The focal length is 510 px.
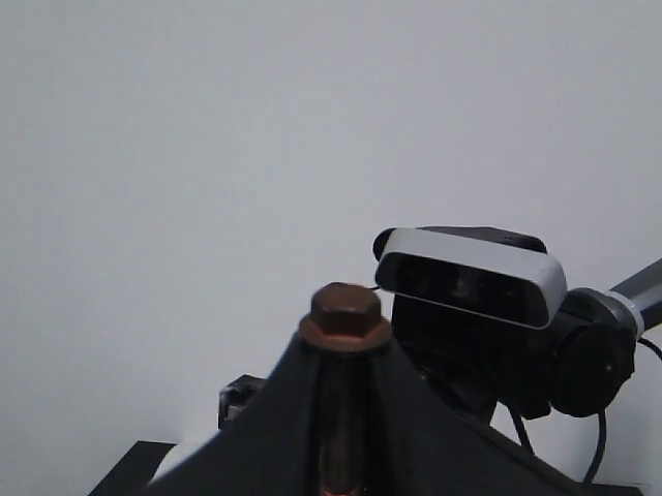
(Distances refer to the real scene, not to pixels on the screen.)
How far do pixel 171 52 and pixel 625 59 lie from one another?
57.1cm

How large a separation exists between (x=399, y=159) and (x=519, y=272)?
0.499 meters

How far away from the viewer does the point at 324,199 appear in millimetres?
714

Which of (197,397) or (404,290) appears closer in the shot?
(404,290)

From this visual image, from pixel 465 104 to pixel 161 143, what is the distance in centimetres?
41.6

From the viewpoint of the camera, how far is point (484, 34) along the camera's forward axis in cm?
63.5

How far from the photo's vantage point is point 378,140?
683 millimetres

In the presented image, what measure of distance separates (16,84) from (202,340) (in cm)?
45.0

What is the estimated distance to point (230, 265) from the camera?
756 mm

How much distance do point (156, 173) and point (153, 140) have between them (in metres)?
0.047

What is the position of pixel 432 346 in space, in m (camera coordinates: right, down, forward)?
(0.048, 0.058, 0.245)

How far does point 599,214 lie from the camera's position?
675 mm

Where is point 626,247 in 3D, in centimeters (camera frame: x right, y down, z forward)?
(39.0, 2.9, 68.4)

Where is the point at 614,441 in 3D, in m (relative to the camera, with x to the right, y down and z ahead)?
(0.410, 0.314, 0.747)

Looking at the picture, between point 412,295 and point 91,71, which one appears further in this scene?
point 91,71

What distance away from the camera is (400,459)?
0.226ft

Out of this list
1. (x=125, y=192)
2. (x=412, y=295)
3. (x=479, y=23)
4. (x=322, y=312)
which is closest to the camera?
(x=322, y=312)

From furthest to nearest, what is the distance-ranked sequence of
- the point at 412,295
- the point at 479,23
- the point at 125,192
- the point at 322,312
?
the point at 125,192 → the point at 479,23 → the point at 412,295 → the point at 322,312

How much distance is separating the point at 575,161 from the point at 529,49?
0.507 feet

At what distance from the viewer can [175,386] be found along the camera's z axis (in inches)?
32.43

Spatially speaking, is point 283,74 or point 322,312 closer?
point 322,312

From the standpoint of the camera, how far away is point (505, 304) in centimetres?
20.9

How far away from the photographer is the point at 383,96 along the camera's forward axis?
667 mm
